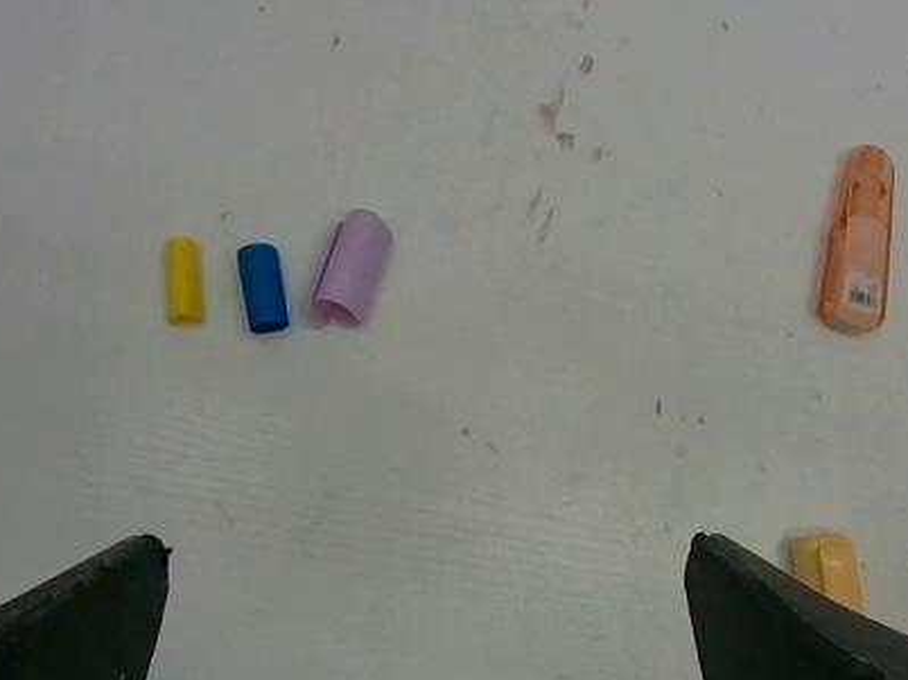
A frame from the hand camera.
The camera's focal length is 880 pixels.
How far must the arm move sideways so the gripper is aligned with the lilac cap at (360, 254)?

Left 1.4 inches.

Quick one: fingertip distance to the orange highlighter at (861, 238)?

11.4 inches.

How far does the hand need to go straight ahead to be even with the lilac cap at (360, 254)?

6.9 inches.

